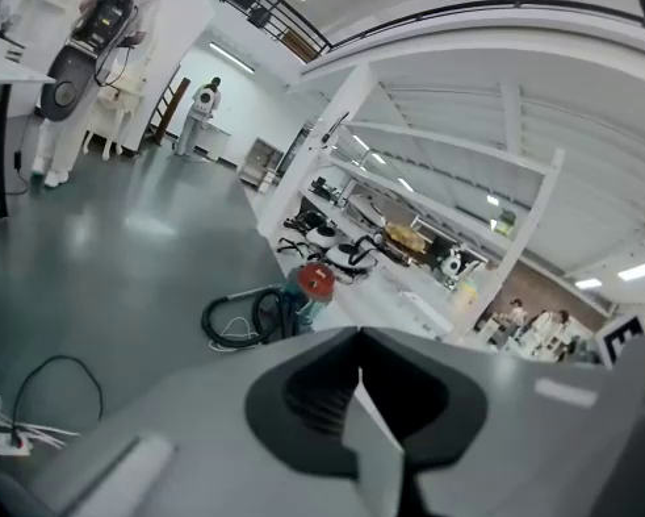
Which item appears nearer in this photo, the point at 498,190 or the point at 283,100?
the point at 498,190

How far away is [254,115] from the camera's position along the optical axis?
446.3 centimetres

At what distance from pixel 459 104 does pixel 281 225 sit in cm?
265.2

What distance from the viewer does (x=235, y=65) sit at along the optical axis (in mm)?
3445

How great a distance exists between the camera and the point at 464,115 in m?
1.680

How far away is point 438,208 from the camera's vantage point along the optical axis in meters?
0.941

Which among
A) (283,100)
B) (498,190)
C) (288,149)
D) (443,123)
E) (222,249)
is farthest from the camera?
(288,149)

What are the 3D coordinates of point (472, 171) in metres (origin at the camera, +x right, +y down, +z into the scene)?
(1.078, -0.611, 1.094)

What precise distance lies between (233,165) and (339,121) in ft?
14.116

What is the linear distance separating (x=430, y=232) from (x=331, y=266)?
4.965 m

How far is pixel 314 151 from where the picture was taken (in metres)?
1.971

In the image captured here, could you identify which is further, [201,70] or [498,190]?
[201,70]

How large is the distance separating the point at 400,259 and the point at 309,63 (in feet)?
14.380

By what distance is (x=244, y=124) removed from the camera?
4504mm

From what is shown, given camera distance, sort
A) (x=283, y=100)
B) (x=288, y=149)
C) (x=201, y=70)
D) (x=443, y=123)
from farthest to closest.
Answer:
(x=288, y=149)
(x=283, y=100)
(x=201, y=70)
(x=443, y=123)

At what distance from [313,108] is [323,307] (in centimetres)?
604.4

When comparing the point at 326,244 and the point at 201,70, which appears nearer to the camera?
the point at 326,244

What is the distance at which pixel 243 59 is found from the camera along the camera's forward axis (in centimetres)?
330.9

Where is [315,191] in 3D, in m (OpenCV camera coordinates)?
(-0.105, -0.917, 2.630)

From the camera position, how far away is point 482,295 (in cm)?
74.0

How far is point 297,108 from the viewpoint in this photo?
15.989 ft

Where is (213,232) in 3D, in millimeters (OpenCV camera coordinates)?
(-1060, -229, 1835)

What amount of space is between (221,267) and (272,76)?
5487 millimetres
